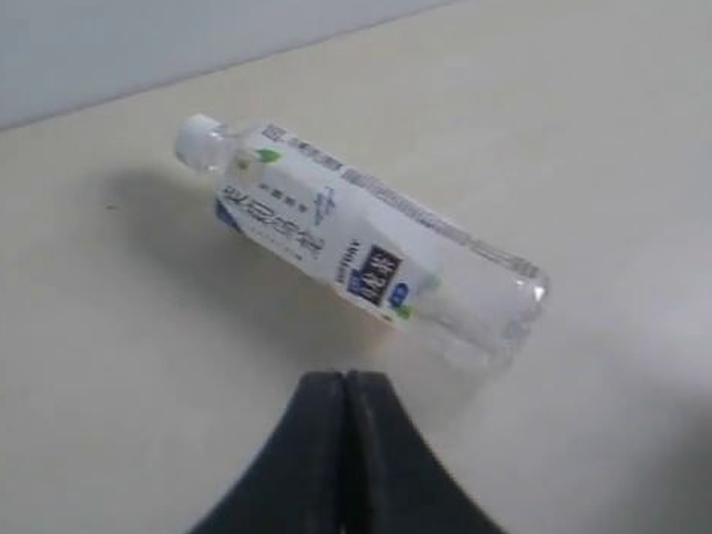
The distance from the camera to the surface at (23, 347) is 362 mm.
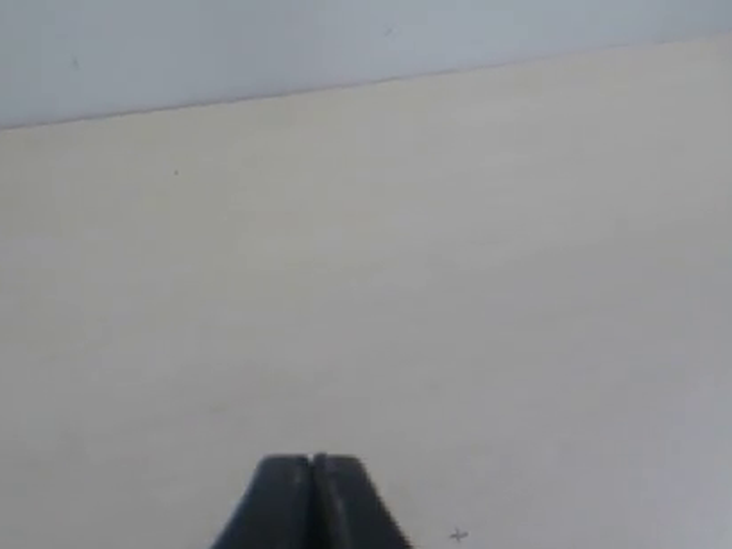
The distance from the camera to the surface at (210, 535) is 395 mm.
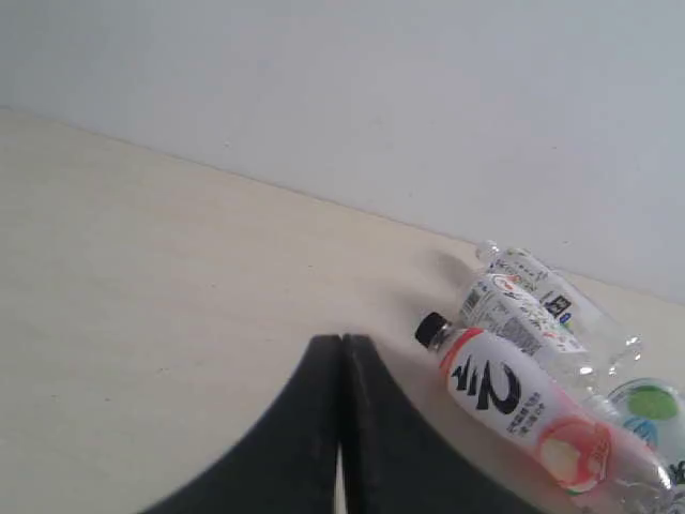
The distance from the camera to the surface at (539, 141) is 685 mm.
